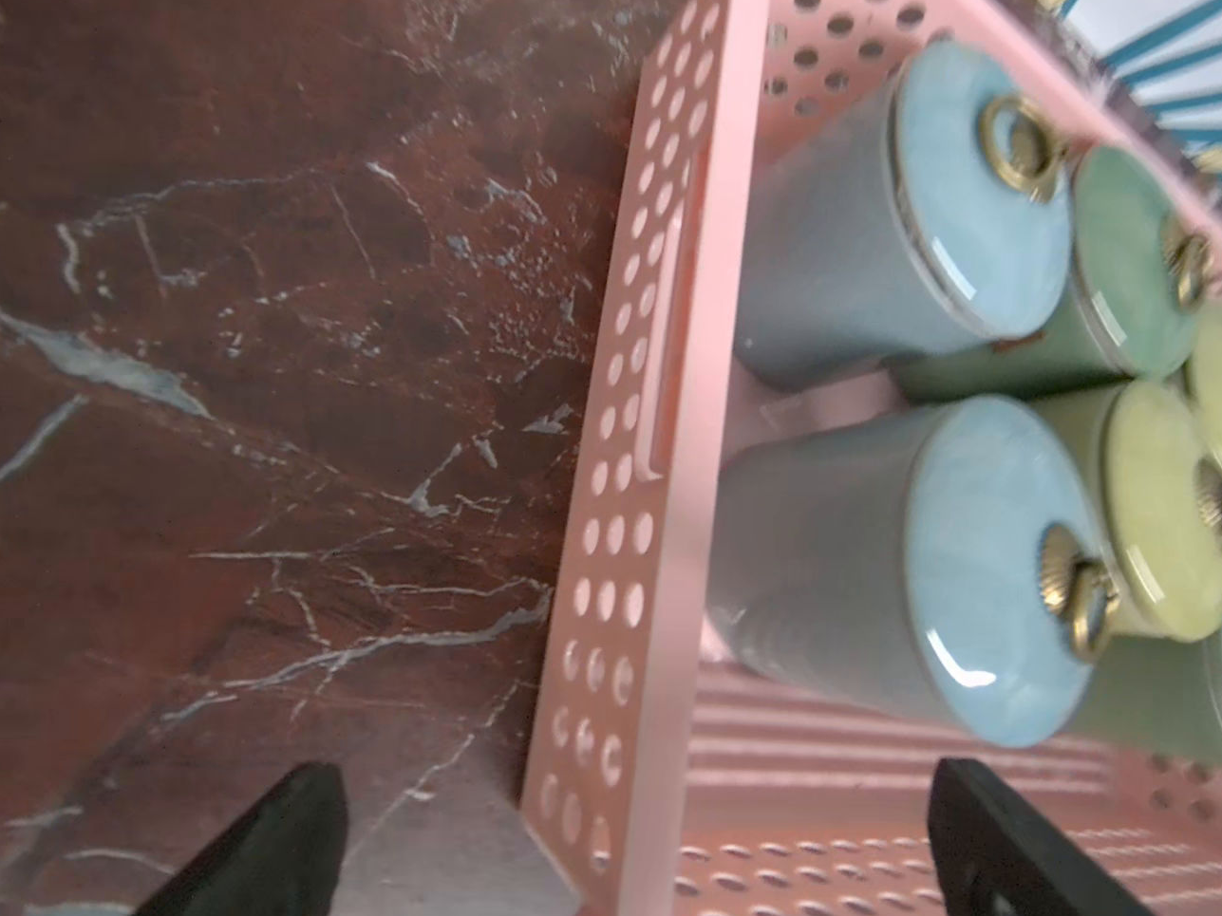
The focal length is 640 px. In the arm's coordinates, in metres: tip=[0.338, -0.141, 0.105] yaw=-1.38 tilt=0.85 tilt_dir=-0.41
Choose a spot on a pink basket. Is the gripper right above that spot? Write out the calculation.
Pink basket: pixel (722, 801)
Spot straight below the gripper: (452, 688)
Error right in the picture ~ 0.087 m
Error up in the picture ~ -0.039 m
Picture right, in the arm's axes = (cos(yaw), sin(yaw)) = (cos(-1.38), sin(-1.38)) = (0.190, -0.982)
Picture up, in the arm's axes = (-sin(yaw), cos(yaw)) = (0.982, 0.190)
Move = error right * picture right + error up * picture up = 0.087 * (0.190, -0.982) + (-0.039) * (0.982, 0.190) = (-0.022, -0.093) m
Goal = tip + move = (0.338, -0.141) + (-0.022, -0.093) = (0.316, -0.234) m
Distance to move = sqrt((-0.022)**2 + (-0.093)**2) = 0.096 m
Lined up (within 0.02 m)? 0.096 >= 0.02, so no
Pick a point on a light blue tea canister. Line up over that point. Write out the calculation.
Light blue tea canister: pixel (911, 588)
Spot straight below the gripper: (452, 688)
Error right in the picture ~ 0.075 m
Error up in the picture ~ 0.025 m
Picture right, in the arm's axes = (cos(yaw), sin(yaw)) = (cos(-1.38), sin(-1.38)) = (0.190, -0.982)
Picture up, in the arm's axes = (-sin(yaw), cos(yaw)) = (0.982, 0.190)
Move = error right * picture right + error up * picture up = 0.075 * (0.190, -0.982) + 0.025 * (0.982, 0.190) = (0.039, -0.069) m
Goal = tip + move = (0.338, -0.141) + (0.039, -0.069) = (0.377, -0.210) m
Distance to move = sqrt(0.039**2 + (-0.069)**2) = 0.079 m
Lined up before moving (within 0.02 m)? 0.079 >= 0.02, so no
